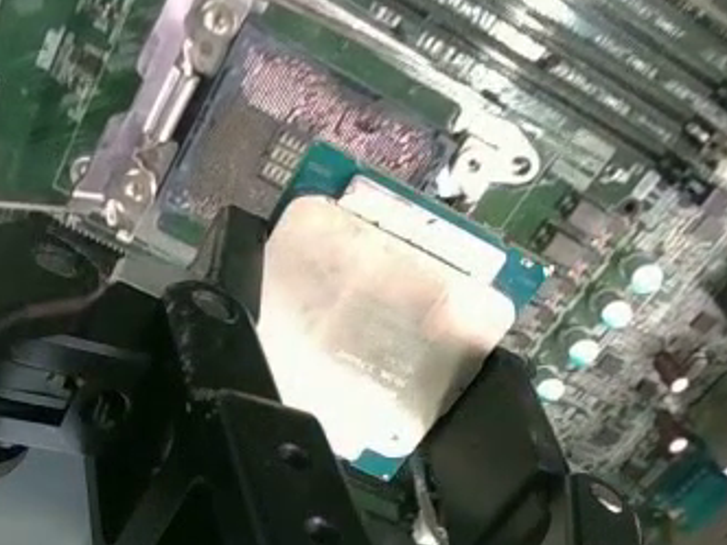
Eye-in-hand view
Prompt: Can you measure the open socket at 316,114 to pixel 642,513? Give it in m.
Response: Approx. 0.169 m

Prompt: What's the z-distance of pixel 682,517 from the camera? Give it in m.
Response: Approx. 0.275 m

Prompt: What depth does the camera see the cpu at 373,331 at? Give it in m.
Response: Approx. 0.150 m

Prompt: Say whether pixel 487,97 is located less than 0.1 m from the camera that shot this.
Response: No

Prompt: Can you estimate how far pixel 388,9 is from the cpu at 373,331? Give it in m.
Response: Approx. 0.091 m

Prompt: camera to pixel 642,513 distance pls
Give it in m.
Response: Approx. 0.282 m

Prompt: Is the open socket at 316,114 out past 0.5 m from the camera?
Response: No

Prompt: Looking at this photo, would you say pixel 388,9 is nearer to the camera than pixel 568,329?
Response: Yes

